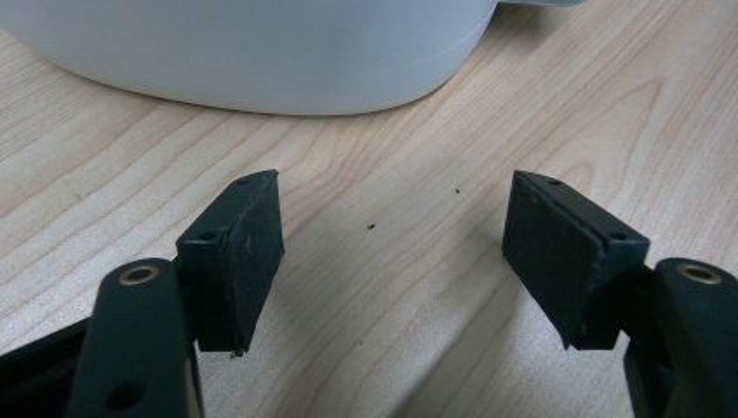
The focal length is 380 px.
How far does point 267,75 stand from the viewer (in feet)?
0.358

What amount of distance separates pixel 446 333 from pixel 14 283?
0.385 feet

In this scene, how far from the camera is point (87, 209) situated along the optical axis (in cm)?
11.2

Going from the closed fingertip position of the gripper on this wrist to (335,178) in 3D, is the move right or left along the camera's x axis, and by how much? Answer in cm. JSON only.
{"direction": "left", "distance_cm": 2.0}

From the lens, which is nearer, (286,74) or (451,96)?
(286,74)

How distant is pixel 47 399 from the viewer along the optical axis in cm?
5.8

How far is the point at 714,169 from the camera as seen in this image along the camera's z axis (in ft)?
0.394

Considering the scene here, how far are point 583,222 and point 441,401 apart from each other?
0.054 m

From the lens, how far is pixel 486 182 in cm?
11.7

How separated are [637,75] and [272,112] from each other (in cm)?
13.2

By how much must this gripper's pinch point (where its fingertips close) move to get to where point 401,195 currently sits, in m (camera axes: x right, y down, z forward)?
(0.000, -0.006, 0.003)

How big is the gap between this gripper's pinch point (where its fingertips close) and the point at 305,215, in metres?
0.029

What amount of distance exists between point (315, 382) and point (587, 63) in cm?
14.3

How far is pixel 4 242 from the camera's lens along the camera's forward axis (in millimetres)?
107

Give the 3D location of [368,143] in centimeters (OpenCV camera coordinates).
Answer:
(0.0, -2.1, 12.3)

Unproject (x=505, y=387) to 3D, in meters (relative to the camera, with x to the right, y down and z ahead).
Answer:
(0.033, 0.044, 0.092)

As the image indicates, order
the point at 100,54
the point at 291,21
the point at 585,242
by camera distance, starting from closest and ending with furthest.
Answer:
the point at 585,242
the point at 291,21
the point at 100,54

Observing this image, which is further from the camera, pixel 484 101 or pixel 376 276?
pixel 484 101

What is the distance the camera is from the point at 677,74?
0.138 metres

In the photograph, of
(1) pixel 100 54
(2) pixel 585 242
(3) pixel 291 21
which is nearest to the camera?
(2) pixel 585 242

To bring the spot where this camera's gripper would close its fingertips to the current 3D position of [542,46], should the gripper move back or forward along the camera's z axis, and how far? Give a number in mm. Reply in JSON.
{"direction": "forward", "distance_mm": 32}

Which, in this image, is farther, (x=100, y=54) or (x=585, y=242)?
(x=100, y=54)

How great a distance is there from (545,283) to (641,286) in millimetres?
17

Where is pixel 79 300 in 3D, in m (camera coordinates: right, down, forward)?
(-0.078, 0.024, 0.100)

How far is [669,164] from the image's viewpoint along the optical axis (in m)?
0.121

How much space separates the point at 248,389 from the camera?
0.300 feet
